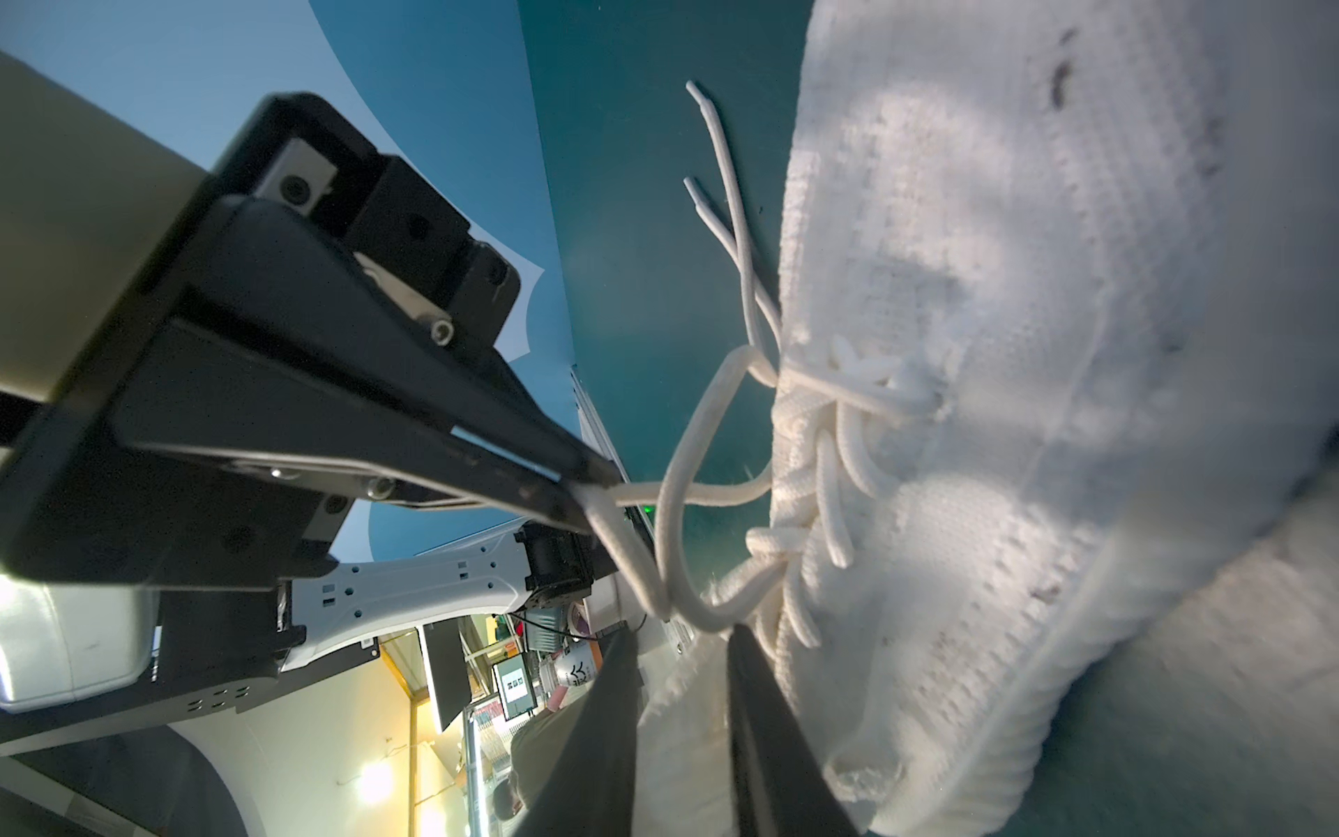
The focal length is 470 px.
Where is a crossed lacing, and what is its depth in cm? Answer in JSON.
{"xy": [844, 388], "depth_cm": 9.6}
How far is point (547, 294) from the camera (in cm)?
69.1
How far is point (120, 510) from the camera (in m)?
0.093
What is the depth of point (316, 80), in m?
0.490
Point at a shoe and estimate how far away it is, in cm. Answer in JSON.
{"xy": [1053, 379], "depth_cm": 7.1}
